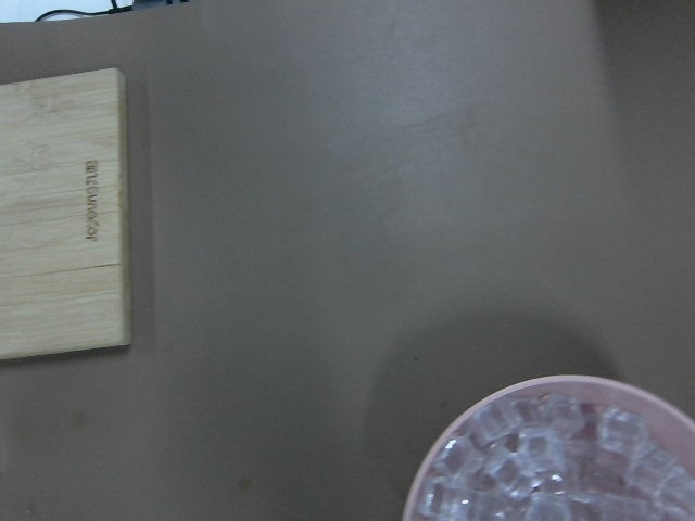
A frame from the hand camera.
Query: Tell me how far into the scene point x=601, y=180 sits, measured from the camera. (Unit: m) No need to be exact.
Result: 0.41 metres
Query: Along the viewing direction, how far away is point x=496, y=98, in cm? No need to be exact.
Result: 43 centimetres
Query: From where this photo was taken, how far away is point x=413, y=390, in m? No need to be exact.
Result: 0.39 metres
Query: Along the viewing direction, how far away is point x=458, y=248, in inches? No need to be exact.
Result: 16 inches
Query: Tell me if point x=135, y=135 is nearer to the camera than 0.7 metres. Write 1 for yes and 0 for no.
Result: 1
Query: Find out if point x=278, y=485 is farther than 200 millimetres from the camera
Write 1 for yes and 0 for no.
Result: 1
